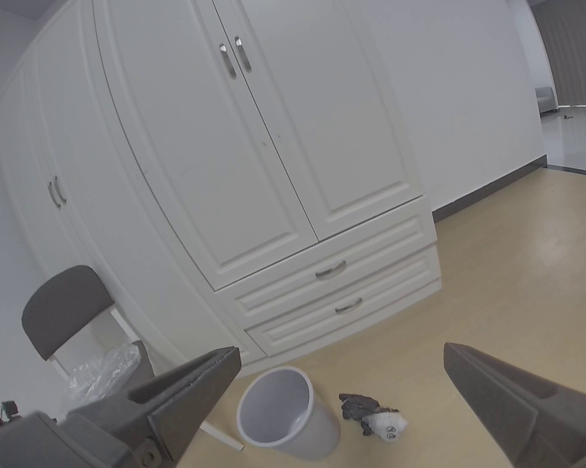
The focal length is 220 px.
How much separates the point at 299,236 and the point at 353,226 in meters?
0.18

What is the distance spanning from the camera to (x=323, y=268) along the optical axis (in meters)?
0.71

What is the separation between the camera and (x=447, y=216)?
1.24 m

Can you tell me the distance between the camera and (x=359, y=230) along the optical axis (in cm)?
67.9

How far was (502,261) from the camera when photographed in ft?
2.31

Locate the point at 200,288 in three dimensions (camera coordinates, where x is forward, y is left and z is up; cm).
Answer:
(74.7, 32.3, -18.4)

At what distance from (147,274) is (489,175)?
2005 millimetres

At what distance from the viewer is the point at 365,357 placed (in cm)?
71.8

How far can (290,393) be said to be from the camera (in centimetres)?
59.7

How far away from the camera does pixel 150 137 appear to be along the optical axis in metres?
0.59

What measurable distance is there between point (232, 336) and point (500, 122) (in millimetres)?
2050

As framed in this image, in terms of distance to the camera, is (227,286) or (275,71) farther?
(227,286)

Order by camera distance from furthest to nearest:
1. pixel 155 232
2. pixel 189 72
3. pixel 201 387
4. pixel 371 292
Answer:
pixel 371 292
pixel 155 232
pixel 189 72
pixel 201 387

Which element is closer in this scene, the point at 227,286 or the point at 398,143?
the point at 398,143

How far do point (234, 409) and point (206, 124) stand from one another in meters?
1.03

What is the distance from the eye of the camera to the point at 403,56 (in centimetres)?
94.5

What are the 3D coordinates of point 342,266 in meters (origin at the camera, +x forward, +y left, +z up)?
(0.709, -0.162, -0.107)

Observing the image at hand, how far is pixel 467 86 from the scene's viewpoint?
0.97 m

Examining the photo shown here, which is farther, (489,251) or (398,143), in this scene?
(489,251)

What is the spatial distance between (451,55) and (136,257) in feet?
6.25

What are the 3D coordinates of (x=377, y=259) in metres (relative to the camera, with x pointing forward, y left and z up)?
(0.708, -0.285, -0.086)

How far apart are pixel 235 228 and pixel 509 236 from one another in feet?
4.15

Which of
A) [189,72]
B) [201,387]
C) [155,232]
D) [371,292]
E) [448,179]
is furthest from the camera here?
[448,179]
